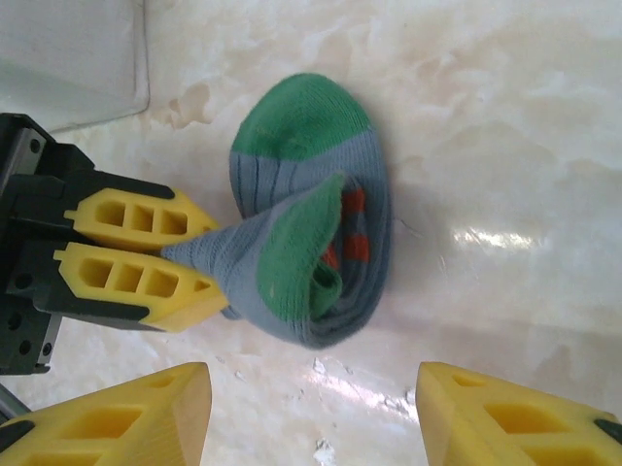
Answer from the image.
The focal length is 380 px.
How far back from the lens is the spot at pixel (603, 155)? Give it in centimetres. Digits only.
12.6
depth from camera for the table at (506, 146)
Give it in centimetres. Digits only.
14.2
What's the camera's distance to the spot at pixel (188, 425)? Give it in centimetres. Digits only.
7.8
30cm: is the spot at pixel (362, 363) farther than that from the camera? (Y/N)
N.
